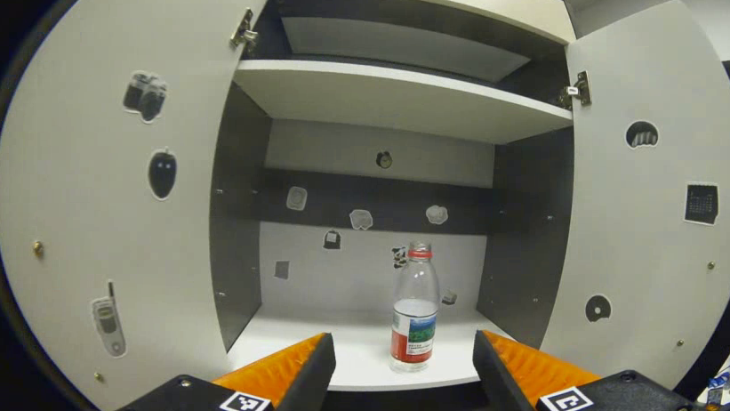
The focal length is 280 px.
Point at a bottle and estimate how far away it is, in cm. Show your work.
Position in the image: (417, 287)
Edges: (393, 306), (438, 308)
Size in pixels = sqrt((438 - 393)**2 + (308 - 306)**2) = 45 px
Real size ~ 5.8 cm
Depth = focal length * real size / size in pixels = 280 * 5.8 / 45 = 36.1 cm
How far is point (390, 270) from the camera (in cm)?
59.0
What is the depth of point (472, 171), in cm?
62.1
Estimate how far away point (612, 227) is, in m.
0.282
